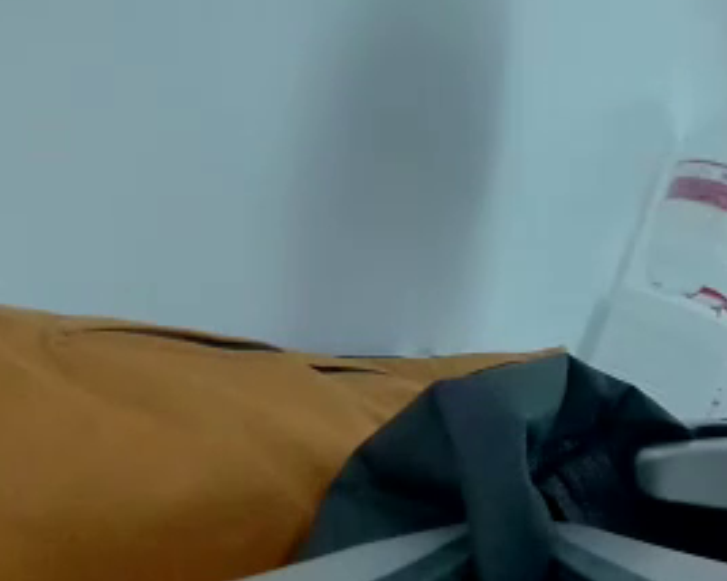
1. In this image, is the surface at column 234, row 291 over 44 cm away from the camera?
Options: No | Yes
No
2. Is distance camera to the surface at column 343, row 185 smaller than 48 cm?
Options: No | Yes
Yes
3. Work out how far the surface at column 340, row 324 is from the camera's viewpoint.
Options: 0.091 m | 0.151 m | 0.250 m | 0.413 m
0.413 m
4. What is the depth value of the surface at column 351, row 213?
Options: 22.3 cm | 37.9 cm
37.9 cm
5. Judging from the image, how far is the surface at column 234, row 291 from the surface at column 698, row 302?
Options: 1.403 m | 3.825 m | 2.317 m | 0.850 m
0.850 m
